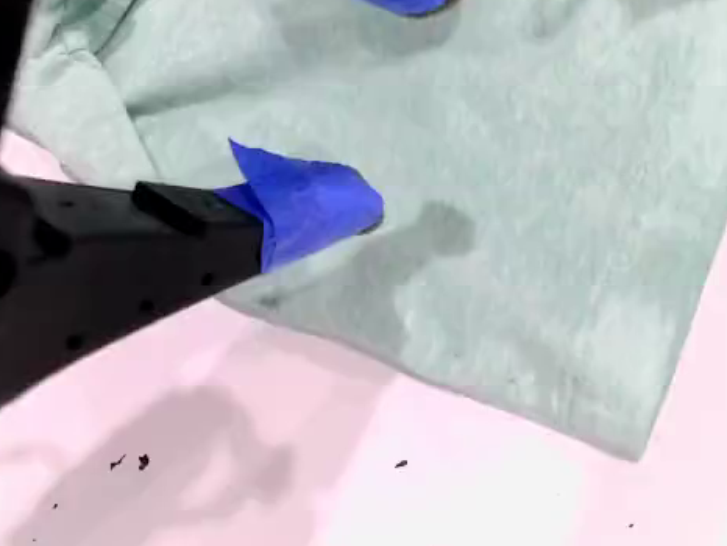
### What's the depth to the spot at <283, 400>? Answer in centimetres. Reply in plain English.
From where the picture was taken, the spot at <283, 400> is about 15.8 centimetres away.

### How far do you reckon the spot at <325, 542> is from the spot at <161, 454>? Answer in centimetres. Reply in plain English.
The segment joining the spot at <325, 542> and the spot at <161, 454> has a length of 4.4 centimetres.

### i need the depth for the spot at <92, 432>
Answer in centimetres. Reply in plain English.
From the lens, the spot at <92, 432> is about 17.1 centimetres away.

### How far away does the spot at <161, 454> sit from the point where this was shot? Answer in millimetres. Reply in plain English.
The camera is separated from the spot at <161, 454> by 164 millimetres.

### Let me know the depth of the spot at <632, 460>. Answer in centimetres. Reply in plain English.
The distance between the lens and the spot at <632, 460> is 13.2 centimetres.

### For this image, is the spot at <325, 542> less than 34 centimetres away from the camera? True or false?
True.

